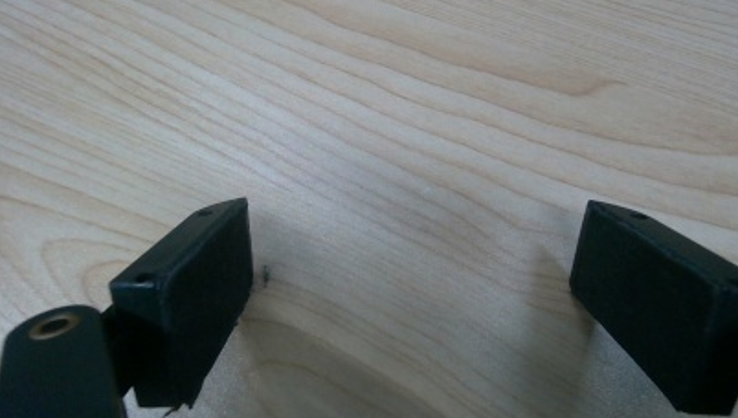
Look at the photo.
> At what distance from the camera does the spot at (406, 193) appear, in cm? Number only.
11
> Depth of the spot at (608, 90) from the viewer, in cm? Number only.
13
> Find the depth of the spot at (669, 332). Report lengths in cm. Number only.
7
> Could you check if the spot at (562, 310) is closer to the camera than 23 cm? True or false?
true
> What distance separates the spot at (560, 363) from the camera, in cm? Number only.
10
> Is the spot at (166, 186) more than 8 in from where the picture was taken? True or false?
false
